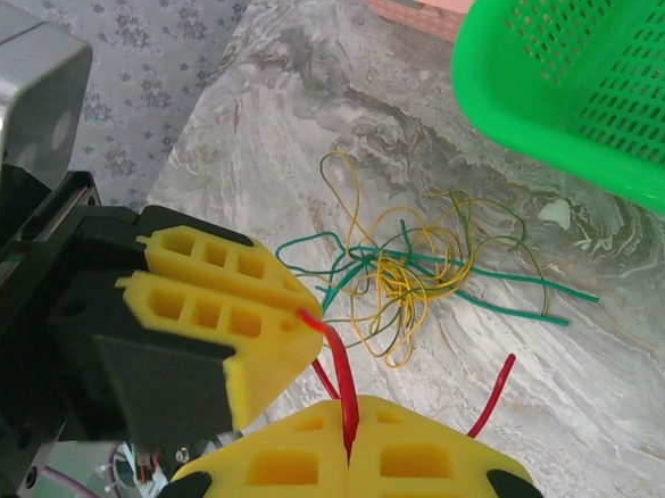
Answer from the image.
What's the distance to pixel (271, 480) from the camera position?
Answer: approximately 7.3 centimetres
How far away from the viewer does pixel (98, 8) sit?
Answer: approximately 57.7 centimetres
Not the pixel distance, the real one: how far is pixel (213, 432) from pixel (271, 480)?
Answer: approximately 7.7 centimetres
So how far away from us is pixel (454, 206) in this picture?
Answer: approximately 33.7 centimetres
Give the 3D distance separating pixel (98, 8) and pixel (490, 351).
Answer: approximately 62.6 centimetres
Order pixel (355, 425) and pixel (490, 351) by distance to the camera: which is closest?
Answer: pixel (355, 425)
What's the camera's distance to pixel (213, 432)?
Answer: approximately 14.1 centimetres
